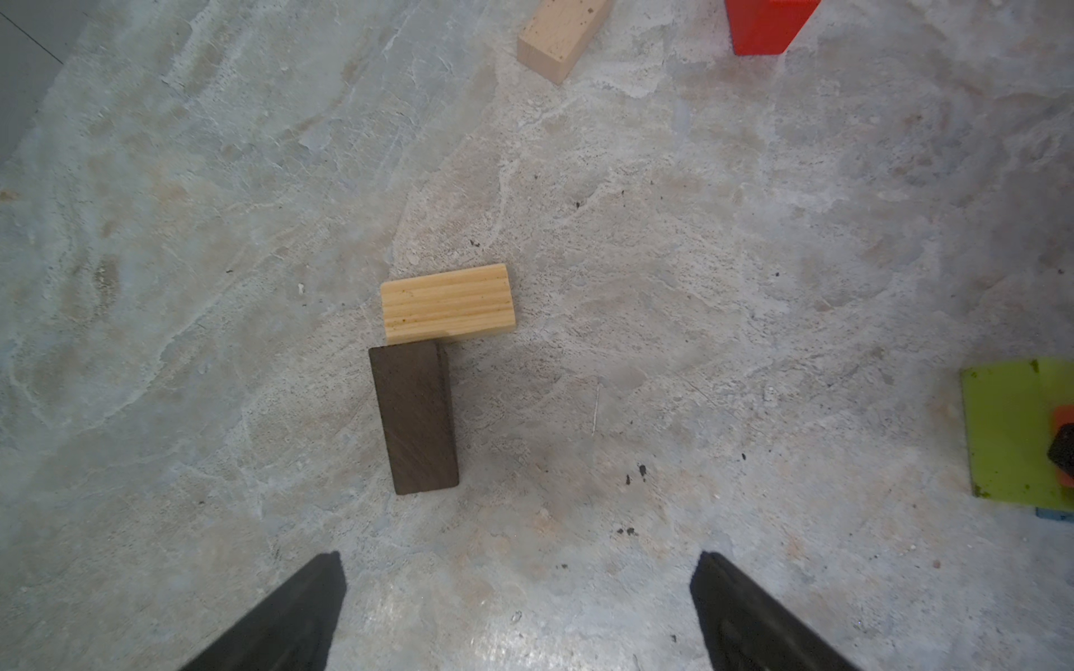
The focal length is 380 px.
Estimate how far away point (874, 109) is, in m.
0.217
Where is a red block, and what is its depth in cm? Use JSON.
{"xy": [766, 22], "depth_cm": 20.3}
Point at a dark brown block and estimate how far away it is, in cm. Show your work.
Pixel: (411, 385)
Opposite edges: (406, 343), (427, 490)
Span in the image = sqrt((427 - 406)^2 + (490 - 343)^2) = 148 px
Actual span ≈ 6.4 cm
Depth = focal length * actual span / span in the image = 380 * 6.4 / 148 = 16.4 cm
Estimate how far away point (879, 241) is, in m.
0.203
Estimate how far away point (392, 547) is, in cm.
17.0
